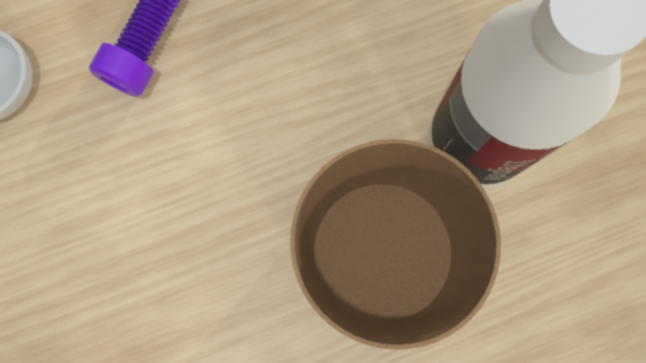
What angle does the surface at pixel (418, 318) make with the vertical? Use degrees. 10
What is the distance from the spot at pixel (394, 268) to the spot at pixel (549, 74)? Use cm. 14.7
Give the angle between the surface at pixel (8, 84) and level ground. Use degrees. 0
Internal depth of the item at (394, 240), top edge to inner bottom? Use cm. 7.1
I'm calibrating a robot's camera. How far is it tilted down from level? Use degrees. 79
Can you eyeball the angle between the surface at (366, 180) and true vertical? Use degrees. 10
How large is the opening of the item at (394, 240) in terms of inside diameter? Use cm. 8.3
